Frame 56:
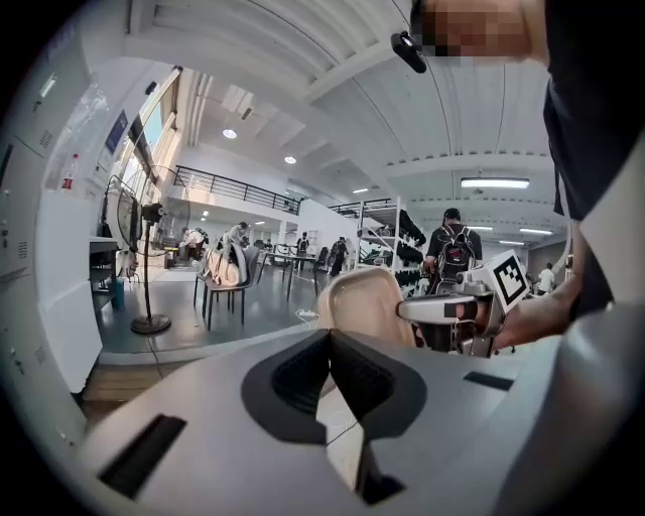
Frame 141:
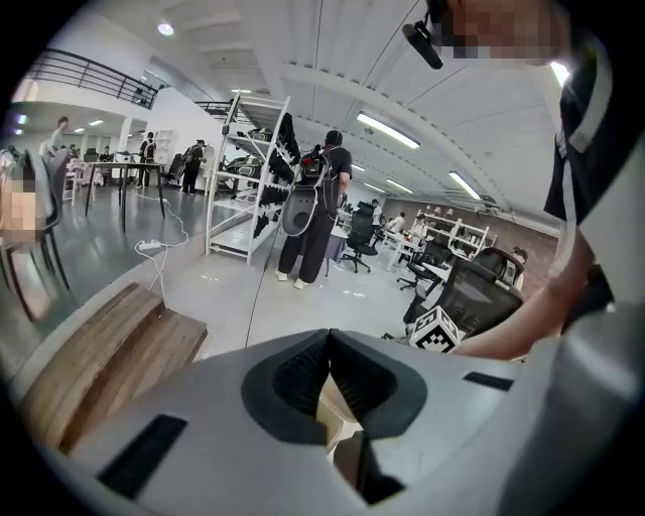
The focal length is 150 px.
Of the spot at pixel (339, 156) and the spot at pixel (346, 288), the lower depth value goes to the spot at pixel (339, 156).
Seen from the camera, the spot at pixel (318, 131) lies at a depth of 3.58 m.
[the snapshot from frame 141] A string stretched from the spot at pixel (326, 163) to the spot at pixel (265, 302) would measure 1.42 m.
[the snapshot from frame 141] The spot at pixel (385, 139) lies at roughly 2.97 m from the camera.
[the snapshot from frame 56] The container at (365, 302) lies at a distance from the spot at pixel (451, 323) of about 0.12 m.
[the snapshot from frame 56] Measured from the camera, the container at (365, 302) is 0.18 m away.
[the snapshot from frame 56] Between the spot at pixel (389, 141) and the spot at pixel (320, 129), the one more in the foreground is the spot at pixel (320, 129).
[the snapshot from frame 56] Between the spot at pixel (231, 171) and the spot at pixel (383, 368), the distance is 7.41 m.
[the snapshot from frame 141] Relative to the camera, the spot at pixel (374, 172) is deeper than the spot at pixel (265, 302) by 3.46 m.
